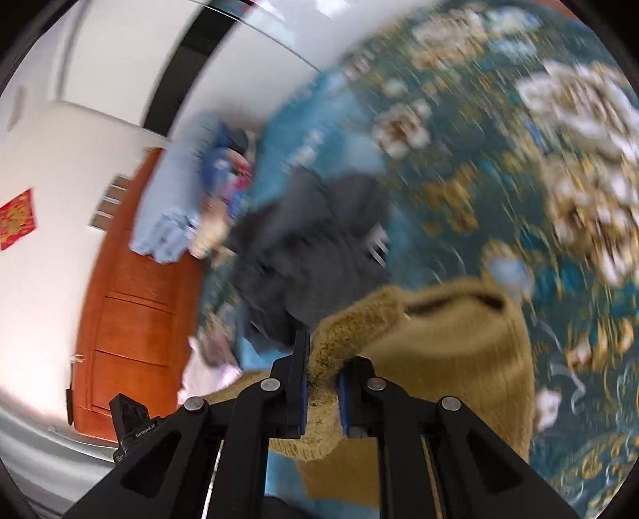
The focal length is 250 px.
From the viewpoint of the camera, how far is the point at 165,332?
3.362ft

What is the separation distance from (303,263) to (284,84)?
1.43m

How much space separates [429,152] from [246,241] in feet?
1.16

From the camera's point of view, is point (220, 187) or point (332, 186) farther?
point (220, 187)

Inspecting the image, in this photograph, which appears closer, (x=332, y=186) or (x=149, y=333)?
(x=332, y=186)

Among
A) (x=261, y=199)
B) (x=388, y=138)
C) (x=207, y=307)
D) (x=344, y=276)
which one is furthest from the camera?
(x=207, y=307)

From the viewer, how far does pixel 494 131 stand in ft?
0.89

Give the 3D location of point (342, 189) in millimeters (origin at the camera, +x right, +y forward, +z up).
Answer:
(41, 405, 145)

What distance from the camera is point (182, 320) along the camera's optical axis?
1.11 meters

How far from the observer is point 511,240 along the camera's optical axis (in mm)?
238

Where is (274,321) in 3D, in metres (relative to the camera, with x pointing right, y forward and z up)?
(-0.088, 0.484, -0.097)

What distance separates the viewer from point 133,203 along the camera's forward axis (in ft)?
3.56

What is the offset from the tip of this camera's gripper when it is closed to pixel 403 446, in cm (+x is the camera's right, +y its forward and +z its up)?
(2.1, -8.0, -0.8)

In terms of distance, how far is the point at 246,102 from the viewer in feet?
4.18

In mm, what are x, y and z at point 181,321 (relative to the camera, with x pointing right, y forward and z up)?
(-706, 1105, -245)

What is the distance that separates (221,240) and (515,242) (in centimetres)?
112.9

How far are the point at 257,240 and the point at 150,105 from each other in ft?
5.86

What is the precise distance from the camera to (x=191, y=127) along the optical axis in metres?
0.96

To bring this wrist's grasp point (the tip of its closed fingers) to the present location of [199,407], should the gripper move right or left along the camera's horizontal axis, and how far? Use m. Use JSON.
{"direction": "left", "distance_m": 0.038}

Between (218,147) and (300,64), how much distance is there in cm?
72.0

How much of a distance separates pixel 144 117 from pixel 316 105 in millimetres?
1446

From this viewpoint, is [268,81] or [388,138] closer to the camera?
[388,138]

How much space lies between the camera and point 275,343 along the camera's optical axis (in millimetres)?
495

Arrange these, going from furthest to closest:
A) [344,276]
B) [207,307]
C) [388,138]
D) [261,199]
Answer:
[207,307]
[261,199]
[388,138]
[344,276]

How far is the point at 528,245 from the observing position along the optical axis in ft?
0.71

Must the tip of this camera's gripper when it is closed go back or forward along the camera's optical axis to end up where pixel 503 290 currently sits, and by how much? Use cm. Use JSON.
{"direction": "forward", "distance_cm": 10.6}

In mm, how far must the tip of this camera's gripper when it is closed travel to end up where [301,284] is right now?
248
